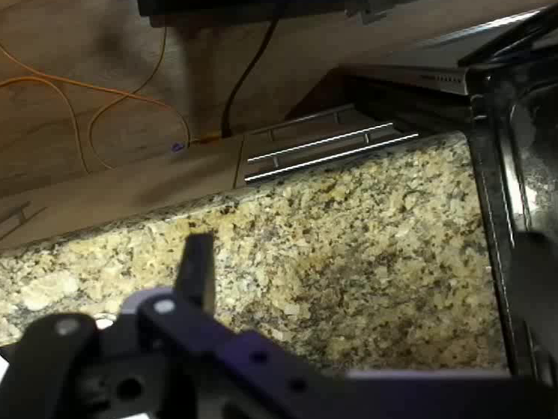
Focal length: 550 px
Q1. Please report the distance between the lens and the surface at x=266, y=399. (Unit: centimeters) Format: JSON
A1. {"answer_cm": 8.3}

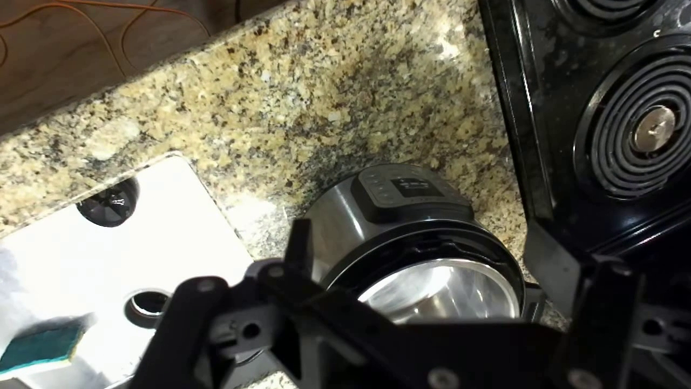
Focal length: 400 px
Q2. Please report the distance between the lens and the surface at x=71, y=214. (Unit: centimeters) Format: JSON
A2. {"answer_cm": 50.1}

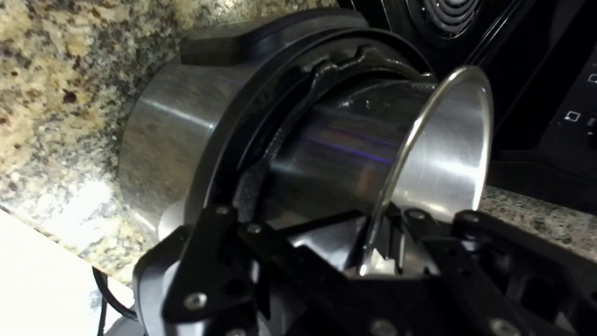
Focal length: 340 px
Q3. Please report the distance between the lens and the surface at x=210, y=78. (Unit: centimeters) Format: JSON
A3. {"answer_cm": 20.8}

